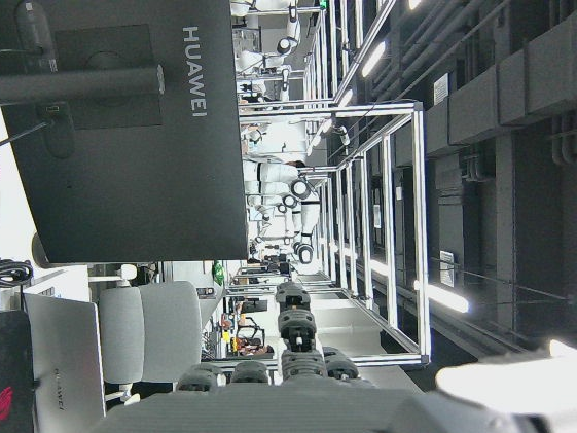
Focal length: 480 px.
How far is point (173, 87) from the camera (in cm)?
61.1
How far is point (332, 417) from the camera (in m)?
0.090
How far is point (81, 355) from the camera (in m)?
0.734
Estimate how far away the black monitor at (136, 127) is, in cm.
66.7
